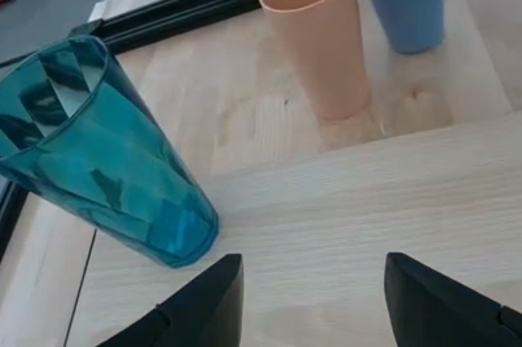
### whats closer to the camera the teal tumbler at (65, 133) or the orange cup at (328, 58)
The teal tumbler.

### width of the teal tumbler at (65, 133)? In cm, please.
Roughly 7.4 cm.

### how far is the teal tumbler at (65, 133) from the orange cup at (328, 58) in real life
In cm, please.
Roughly 22.4 cm.

